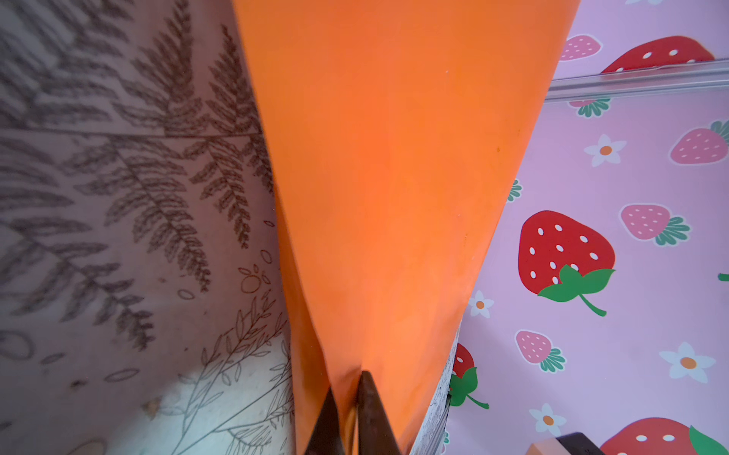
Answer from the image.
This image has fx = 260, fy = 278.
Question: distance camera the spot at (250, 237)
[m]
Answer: About 0.091 meters from the camera.

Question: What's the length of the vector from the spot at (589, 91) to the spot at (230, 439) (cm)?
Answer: It comes to 79.4 centimeters.

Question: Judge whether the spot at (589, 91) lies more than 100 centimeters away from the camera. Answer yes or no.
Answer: no

